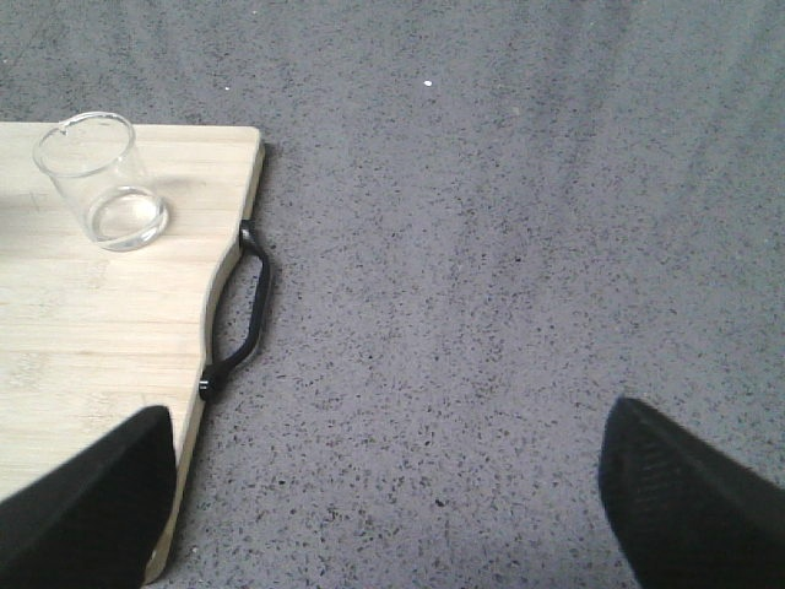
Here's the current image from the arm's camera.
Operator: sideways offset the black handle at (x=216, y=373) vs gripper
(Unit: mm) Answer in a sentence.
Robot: My estimate is 87 mm left.
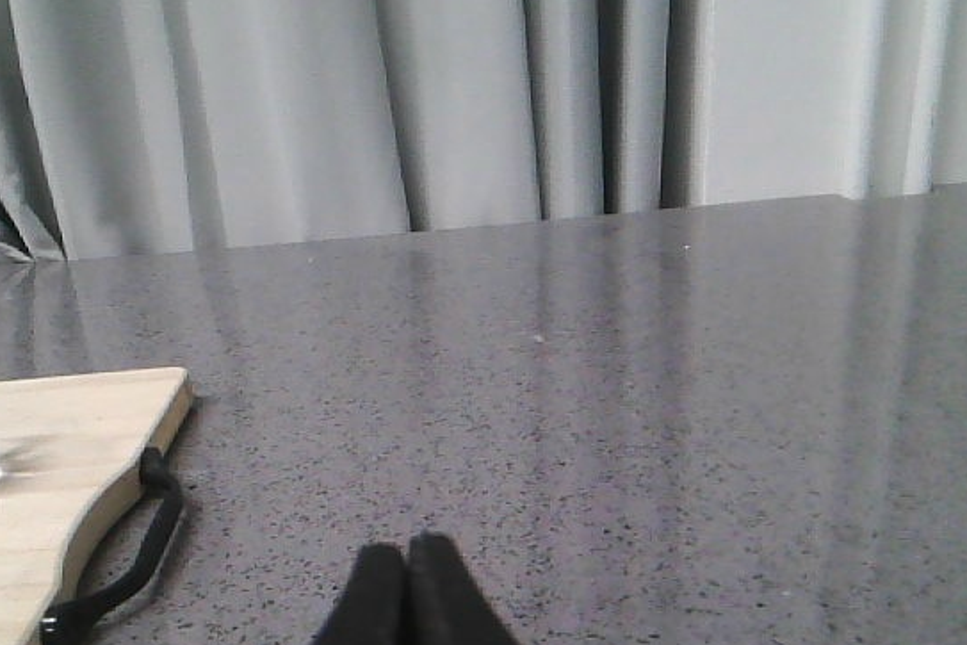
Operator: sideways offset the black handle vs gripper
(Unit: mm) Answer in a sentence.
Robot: My estimate is 99 mm left.
